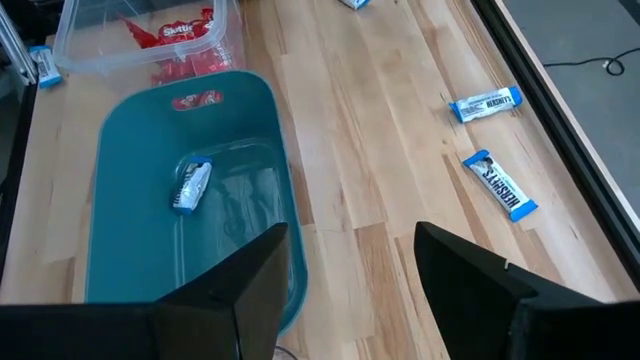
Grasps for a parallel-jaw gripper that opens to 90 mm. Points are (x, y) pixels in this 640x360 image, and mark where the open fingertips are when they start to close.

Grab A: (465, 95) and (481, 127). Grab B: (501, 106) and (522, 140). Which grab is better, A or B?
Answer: A

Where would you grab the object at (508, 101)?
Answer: [[481, 92], [492, 124]]

